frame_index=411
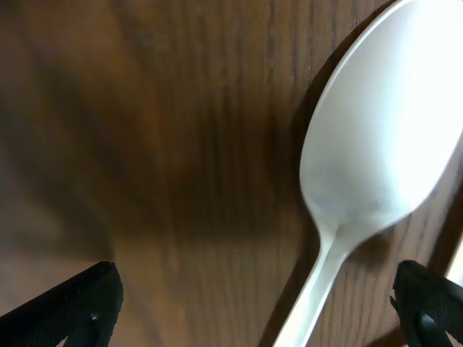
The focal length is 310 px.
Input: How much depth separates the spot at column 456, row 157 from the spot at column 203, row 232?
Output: 0.020 m
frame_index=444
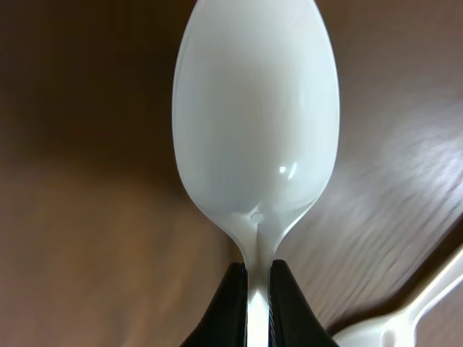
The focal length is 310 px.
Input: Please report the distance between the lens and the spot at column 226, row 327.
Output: 0.058 m
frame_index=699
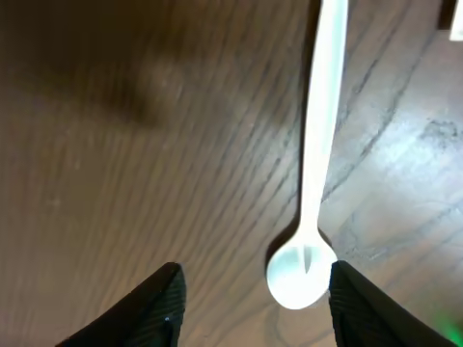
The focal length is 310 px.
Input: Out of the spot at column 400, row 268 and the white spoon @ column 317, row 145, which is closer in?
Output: The white spoon @ column 317, row 145
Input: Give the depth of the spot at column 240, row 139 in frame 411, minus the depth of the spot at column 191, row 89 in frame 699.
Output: -0.037 m
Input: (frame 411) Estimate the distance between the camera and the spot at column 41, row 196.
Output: 0.098 m
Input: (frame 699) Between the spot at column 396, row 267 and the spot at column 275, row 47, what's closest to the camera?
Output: The spot at column 275, row 47
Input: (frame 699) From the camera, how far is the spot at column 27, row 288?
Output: 0.184 m
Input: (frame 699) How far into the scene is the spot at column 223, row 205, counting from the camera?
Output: 0.148 m
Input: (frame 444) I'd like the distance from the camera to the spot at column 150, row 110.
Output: 0.100 m
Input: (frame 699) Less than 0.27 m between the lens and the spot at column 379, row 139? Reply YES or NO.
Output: YES
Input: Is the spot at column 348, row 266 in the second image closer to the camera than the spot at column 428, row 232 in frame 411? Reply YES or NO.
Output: NO
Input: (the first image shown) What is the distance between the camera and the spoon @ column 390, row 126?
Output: 0.074 m
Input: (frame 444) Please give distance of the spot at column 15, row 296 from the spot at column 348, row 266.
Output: 0.145 m
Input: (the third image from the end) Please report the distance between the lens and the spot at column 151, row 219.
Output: 0.099 m
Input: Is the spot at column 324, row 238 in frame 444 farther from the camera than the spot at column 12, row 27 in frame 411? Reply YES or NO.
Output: YES
